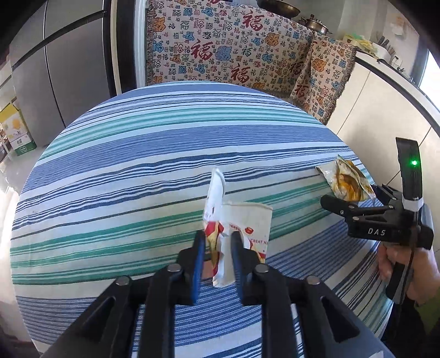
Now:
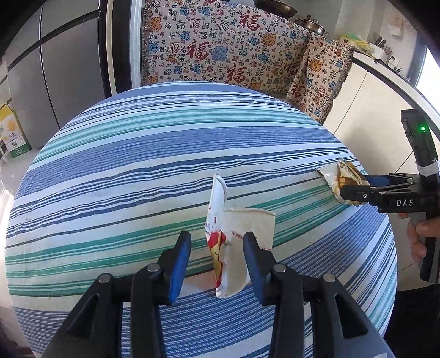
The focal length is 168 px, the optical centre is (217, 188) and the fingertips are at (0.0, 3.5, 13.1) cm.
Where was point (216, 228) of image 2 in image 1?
[214, 220]
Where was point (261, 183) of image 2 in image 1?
[259, 179]
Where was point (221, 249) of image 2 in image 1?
[218, 239]
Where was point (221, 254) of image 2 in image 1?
[218, 244]
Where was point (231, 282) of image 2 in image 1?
[227, 272]
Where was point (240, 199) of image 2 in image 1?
[238, 193]
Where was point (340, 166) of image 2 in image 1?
[339, 164]
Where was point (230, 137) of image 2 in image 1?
[231, 135]
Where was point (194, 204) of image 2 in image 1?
[194, 197]
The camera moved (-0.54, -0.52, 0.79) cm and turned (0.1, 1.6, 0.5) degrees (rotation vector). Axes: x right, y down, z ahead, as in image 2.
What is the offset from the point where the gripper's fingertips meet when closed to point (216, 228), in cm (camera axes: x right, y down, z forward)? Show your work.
In image 1: (214, 220)
Lens distortion: small
Corrected for the turn = (214, 220) rotated by (-0.1, -1.6, -0.5) degrees = (210, 220)
Shift in y = 220 − 228 = -8 px, too small to triangulate
Depth ≈ 12.3 cm
Right of the camera = (x − centre x) × depth / focal length = (216 − 217) × 12.3 / 168 = -0.1 cm
Down from the camera = (y − centre y) × depth / focal length = (228 − 188) × 12.3 / 168 = 2.9 cm
Offset = (right, down, depth) − fingertips = (-0.1, 2.9, 12.3) − (0.0, 3.5, 13.1) = (-0.1, -0.6, -0.8) cm
If I closed now, would that point be between the fingertips? yes
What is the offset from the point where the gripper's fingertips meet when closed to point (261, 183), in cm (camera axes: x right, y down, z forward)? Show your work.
In image 1: (259, 179)
Lens distortion: small
Corrected for the turn = (259, 179) rotated by (-0.1, -1.6, -0.5) degrees = (254, 179)
Shift in x = 254 − 261 = -7 px, too small to triangulate
Depth ≈ 18.5 cm
Right of the camera = (x − centre x) × depth / focal length = (261 − 217) × 18.5 / 168 = 4.8 cm
Down from the camera = (y − centre y) × depth / focal length = (183 − 188) × 18.5 / 168 = -0.6 cm
Offset = (right, down, depth) − fingertips = (4.8, -0.6, 18.5) − (0.0, 3.5, 13.1) = (4.8, -4.1, 5.4) cm
If I closed now, would that point be between the fingertips? no
